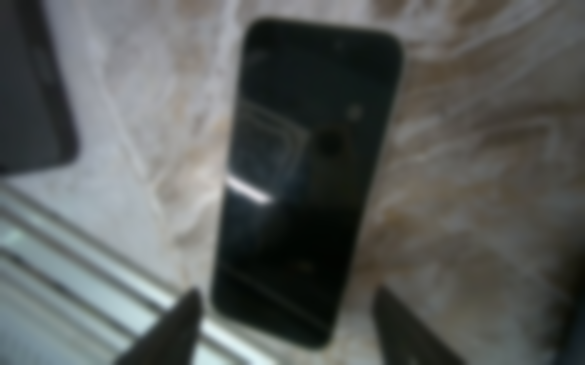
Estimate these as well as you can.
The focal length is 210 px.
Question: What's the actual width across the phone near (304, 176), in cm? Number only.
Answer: 7.3

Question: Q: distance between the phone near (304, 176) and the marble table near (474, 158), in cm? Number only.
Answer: 7.6

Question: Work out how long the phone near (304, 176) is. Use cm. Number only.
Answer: 15.2

